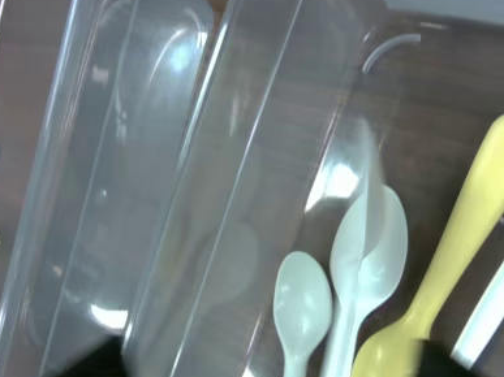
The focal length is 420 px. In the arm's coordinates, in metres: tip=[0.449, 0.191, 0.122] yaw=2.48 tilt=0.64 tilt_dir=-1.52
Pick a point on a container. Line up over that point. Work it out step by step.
Container: pixel (172, 89)
Going straight down, the gripper lands at: (386, 282)
Gap right in the image ≈ -0.142 m
Gap up in the image ≈ 0.119 m
Image right, in the arm's axes = (cos(yaw), sin(yaw)) = (cos(2.48), sin(2.48)) = (-0.789, 0.614)
Image up, in the arm's axes = (-sin(yaw), cos(yaw)) = (-0.614, -0.789)
Move = gap right × image right + gap up × image up = -0.142 × (-0.789, 0.614) + 0.119 × (-0.614, -0.789) = (0.039, -0.181) m
Target = tip + move = (0.449, 0.191) + (0.039, -0.181) = (0.488, 0.010) m
Length of the move = √(0.039² + (-0.181)²) = 0.185 m
Lined up already (within 0.02 m)? 0.185 ≥ 0.02, so no
